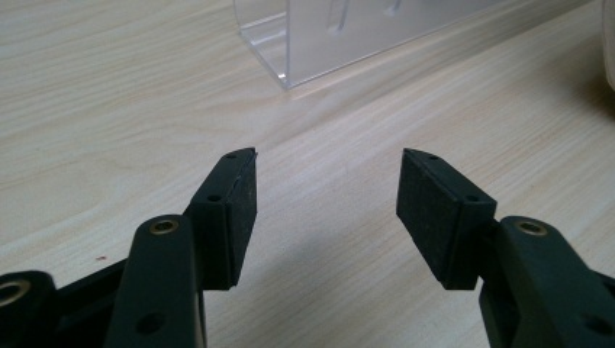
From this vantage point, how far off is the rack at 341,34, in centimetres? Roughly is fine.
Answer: 17cm
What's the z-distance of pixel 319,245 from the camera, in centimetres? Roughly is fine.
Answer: 14cm
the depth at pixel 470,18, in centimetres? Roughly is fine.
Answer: 23cm
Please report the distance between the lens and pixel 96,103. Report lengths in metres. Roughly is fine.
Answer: 0.17m
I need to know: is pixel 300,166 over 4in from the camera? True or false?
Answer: true
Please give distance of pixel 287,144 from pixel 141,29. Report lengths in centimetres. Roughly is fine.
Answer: 14cm
